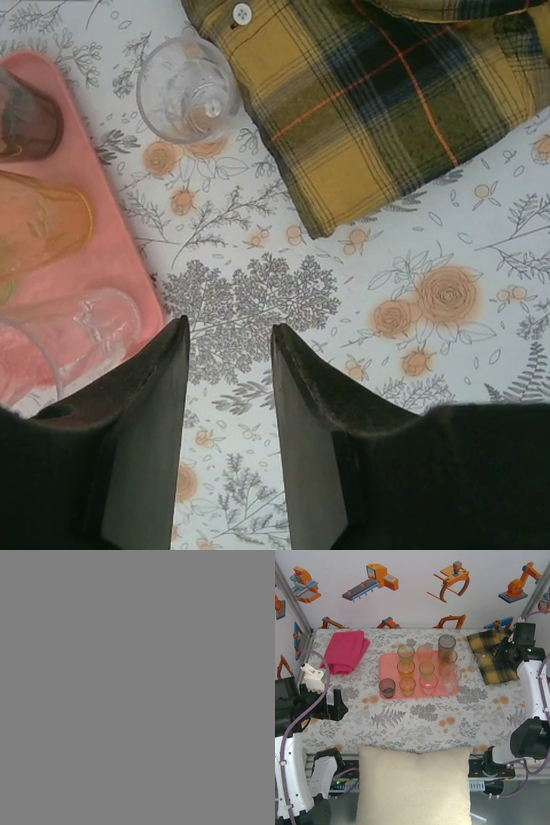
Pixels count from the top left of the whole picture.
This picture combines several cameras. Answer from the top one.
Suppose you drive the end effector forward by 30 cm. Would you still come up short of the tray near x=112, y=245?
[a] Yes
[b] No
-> [b] No
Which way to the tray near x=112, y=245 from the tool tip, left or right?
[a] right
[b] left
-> [b] left
